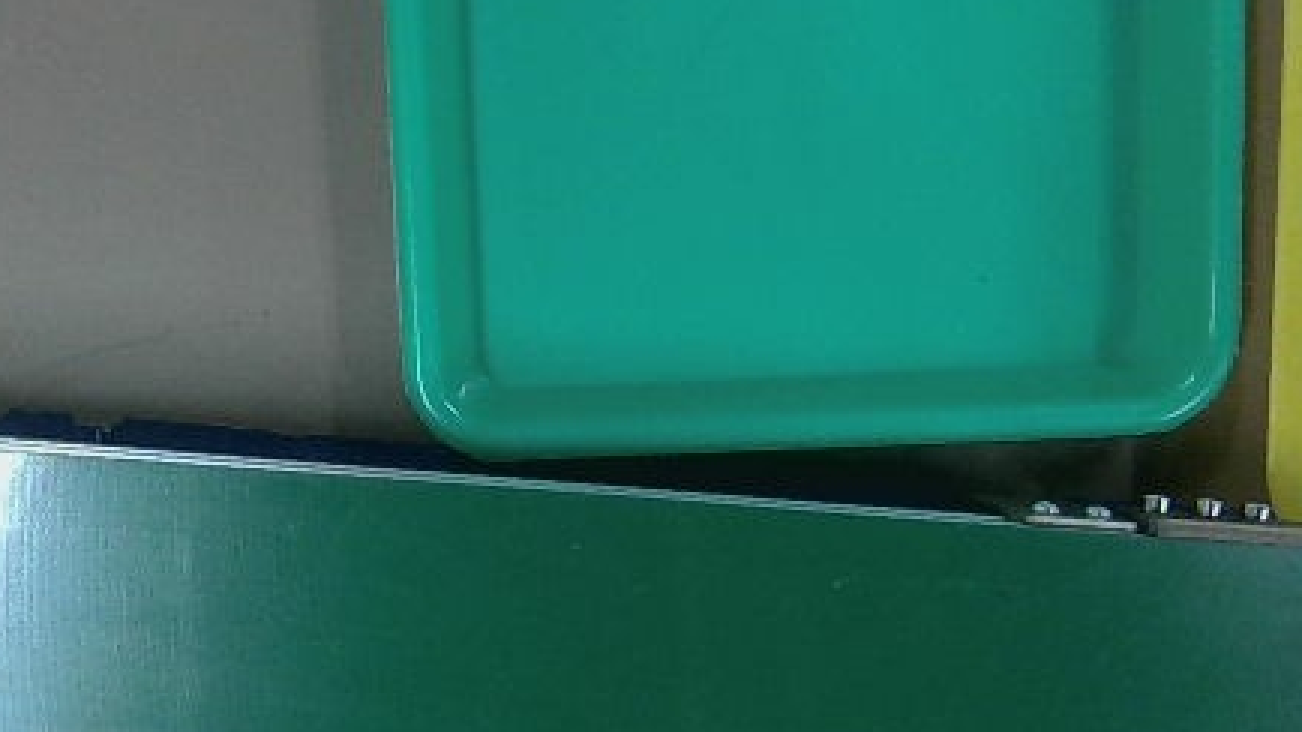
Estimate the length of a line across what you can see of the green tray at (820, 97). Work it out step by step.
Real size ≈ 24.9 cm
Edge pixels: (394, 118), (1240, 118)
Size in the image = 1240 − 394 = 846 px
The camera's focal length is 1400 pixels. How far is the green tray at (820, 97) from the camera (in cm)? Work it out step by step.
Depth = focal length × real size ÷ size in the image = 1400 × 24.9 ÷ 846 = 41.2 cm
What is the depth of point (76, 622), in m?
0.388
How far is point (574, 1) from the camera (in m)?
0.427
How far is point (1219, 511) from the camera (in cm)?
39.0
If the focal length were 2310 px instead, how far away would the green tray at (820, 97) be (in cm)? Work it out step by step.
Depth = focal length × real size ÷ size in the image = 2310 × 24.9 ÷ 846 = 68.0 cm
